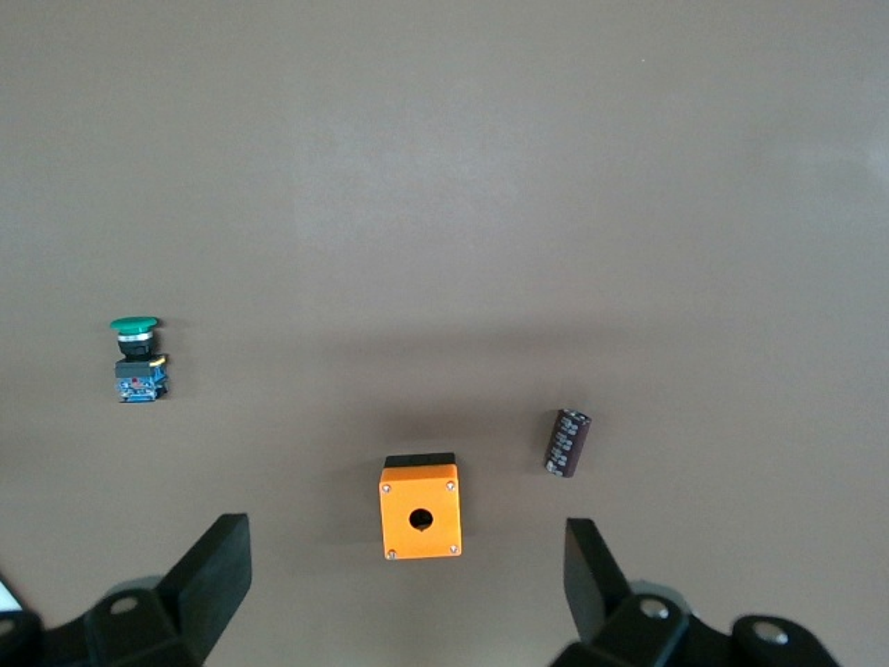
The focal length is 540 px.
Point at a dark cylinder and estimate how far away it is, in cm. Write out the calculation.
Location: (567, 442)
Edges: (557, 476), (576, 410)
Apparent size = √((576 − 557)² + (476 − 410)²) = 69 px
True size ≈ 6.7 cm
Depth = focal length × true size / apparent size = 540 × 6.7 / 69 = 52.4 cm
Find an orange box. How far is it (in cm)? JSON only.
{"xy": [420, 510], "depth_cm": 51.1}
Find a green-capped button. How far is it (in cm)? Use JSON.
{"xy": [134, 359], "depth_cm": 50.1}
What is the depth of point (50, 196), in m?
0.496
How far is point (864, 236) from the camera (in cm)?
52.4
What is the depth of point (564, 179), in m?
0.506
